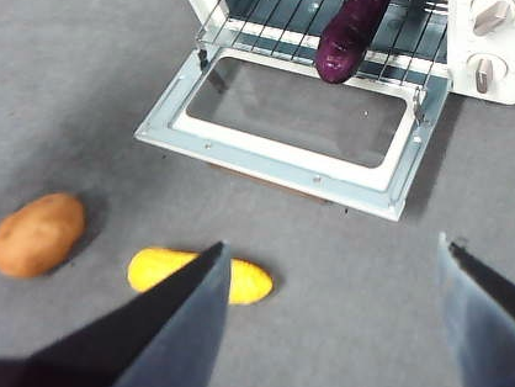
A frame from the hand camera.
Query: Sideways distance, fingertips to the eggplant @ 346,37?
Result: right: 0.008 m
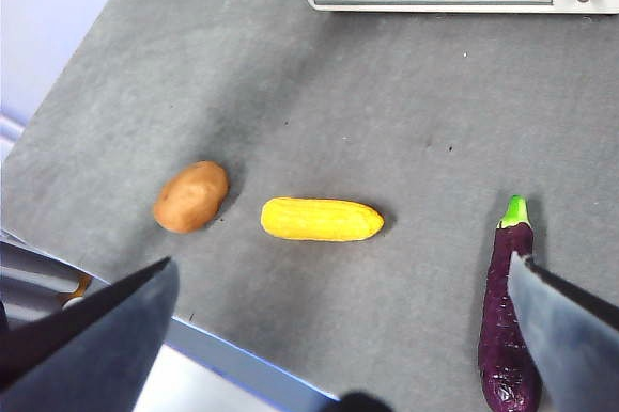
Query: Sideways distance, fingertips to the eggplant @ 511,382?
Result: right: 0.113 m
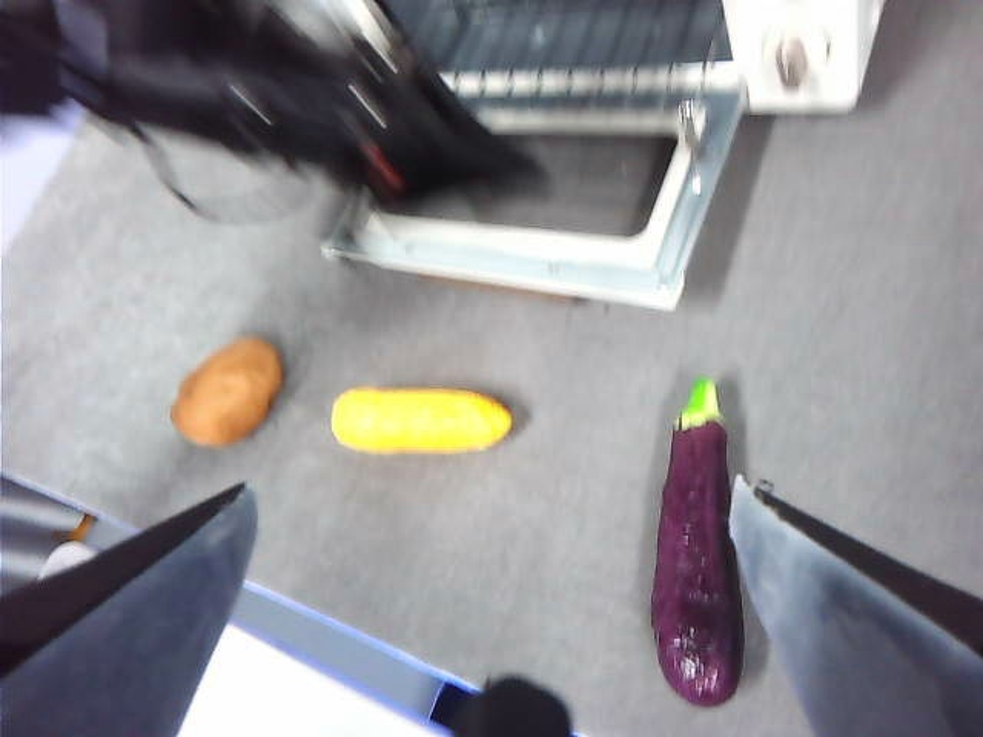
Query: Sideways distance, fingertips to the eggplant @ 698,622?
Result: right: 0.096 m
